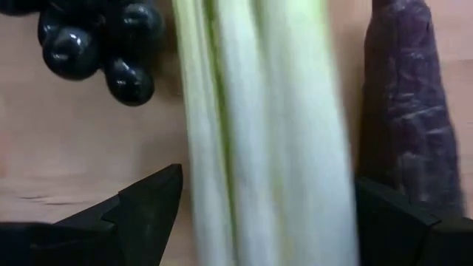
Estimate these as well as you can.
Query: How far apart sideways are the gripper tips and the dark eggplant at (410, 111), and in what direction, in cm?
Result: right by 5.4 cm
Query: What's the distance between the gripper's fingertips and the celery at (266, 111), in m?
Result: 0.036 m
